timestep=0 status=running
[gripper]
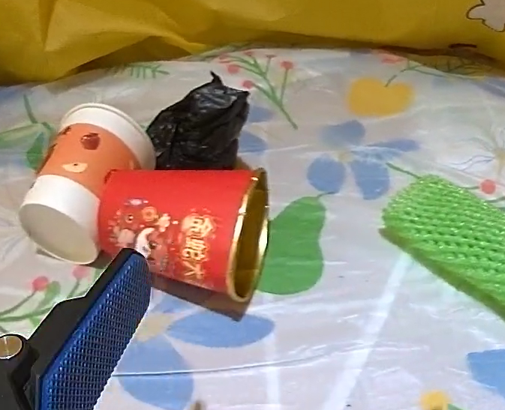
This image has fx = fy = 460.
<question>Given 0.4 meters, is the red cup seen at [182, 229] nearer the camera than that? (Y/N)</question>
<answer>Y.</answer>
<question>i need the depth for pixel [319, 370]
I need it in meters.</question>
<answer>Approx. 0.212 meters.</answer>
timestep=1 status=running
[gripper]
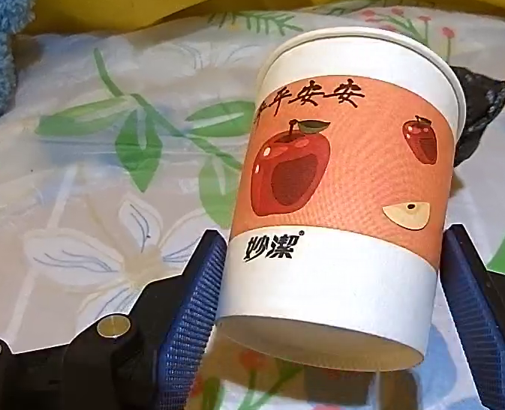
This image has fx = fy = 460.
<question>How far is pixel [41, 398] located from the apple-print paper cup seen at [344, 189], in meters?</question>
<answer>Approx. 0.079 meters.</answer>
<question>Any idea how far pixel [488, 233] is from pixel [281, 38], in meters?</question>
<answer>Approx. 0.192 meters.</answer>
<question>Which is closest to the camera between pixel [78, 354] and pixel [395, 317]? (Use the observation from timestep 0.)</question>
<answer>Pixel [78, 354].</answer>
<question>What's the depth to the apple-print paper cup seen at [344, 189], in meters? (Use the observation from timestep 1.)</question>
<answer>Approx. 0.100 meters.</answer>
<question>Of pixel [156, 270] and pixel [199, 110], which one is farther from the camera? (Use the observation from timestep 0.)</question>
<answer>Pixel [199, 110].</answer>
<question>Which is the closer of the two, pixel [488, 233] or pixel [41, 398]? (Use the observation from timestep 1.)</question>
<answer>Pixel [41, 398].</answer>
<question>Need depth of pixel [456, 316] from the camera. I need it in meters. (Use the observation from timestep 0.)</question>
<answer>Approx. 0.231 meters.</answer>
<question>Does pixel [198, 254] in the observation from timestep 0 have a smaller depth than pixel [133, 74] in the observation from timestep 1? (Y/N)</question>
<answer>Y.</answer>
